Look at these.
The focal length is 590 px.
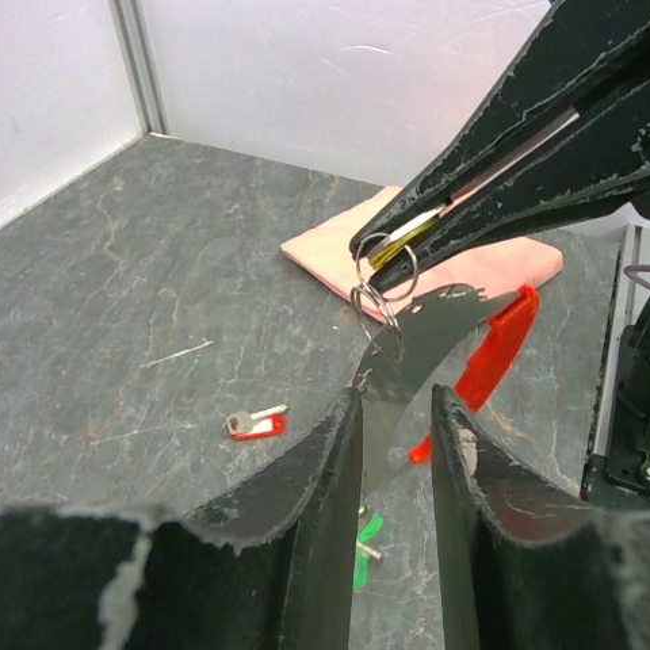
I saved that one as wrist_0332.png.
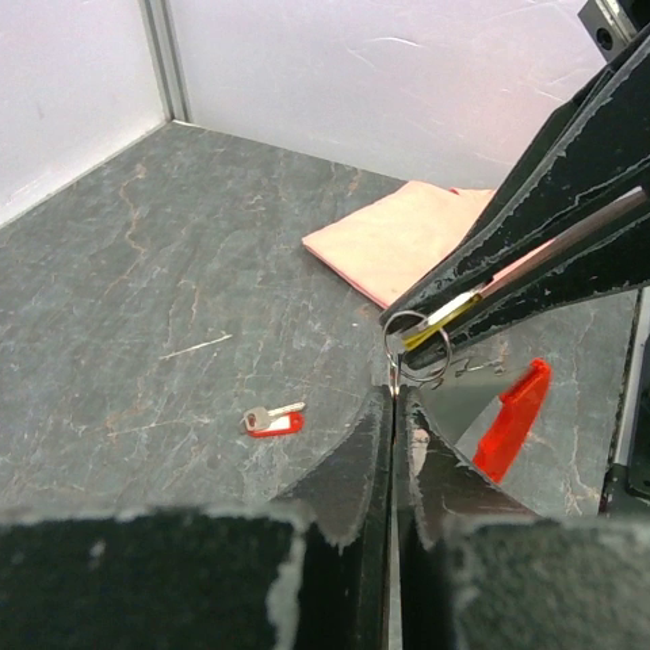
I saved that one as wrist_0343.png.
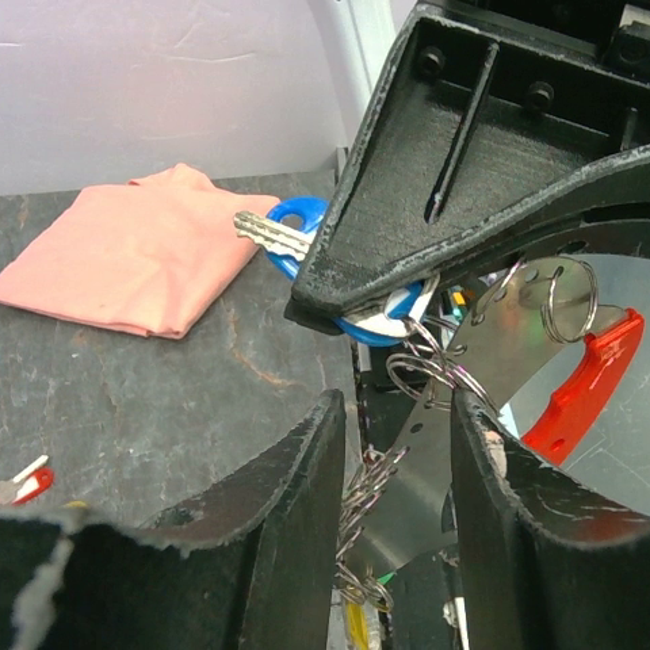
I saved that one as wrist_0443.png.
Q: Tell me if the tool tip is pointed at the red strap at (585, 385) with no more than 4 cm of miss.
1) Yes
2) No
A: 2
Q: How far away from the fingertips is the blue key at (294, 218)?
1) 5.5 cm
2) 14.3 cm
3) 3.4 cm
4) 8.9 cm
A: 1
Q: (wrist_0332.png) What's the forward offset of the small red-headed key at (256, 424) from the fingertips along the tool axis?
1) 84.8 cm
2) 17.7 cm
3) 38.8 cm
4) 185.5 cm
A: 2
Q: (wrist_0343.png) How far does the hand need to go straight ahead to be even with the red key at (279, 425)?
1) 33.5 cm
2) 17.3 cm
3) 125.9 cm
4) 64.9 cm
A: 2
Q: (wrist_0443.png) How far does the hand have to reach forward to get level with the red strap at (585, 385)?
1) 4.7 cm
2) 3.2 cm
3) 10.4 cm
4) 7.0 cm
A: 2
